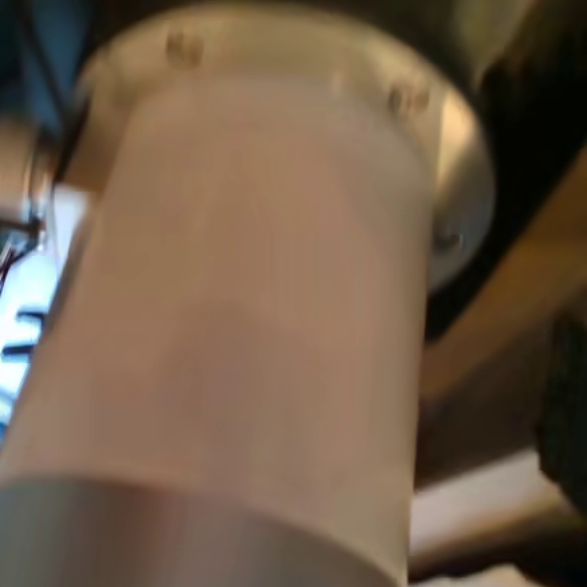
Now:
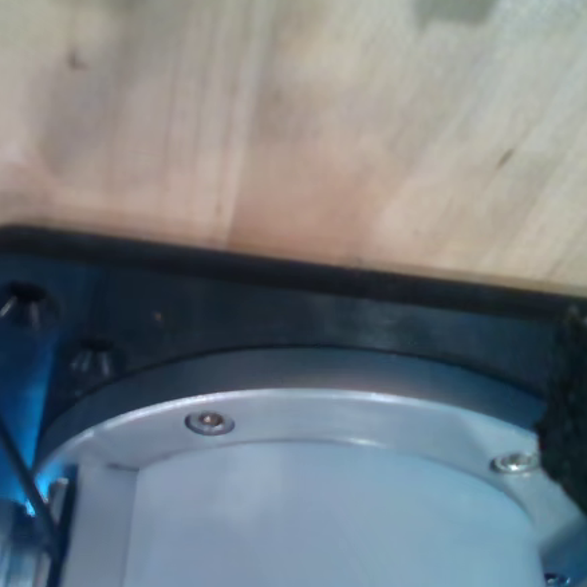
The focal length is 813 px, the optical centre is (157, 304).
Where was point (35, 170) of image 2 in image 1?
out of view
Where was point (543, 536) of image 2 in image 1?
[438, 190]
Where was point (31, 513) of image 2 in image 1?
[53, 131]
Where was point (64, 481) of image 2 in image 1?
[80, 110]
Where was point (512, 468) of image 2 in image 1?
[406, 115]
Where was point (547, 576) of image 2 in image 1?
[451, 245]
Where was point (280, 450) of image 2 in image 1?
[231, 81]
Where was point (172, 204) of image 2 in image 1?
out of view
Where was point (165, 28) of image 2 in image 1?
out of view
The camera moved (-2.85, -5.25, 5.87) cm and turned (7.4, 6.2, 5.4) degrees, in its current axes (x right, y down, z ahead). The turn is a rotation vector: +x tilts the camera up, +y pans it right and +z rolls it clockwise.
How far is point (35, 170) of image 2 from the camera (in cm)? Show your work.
In image 1: out of view, so can't triangulate
Estimated depth ≈ 11.8 cm
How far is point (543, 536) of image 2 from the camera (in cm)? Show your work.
In image 1: (438, 190)
Lens distortion: small
Without the rotation = (438, 190) rotated by (-7.4, -6.2, -5.4) degrees = (334, 277)
Disparity in y = 277 - 536 = -259 px
Pixels from centre = 277 - 304 = -27 px
Depth = (focal length * move down - pixels from centre * move ahead) / disparity = (813 * (-5.25) - (-27) * 5.87) / (-259) = (-4268.25 - (-158.49)) / (-259) = -4109.76 / (-259) = 15.9 cm
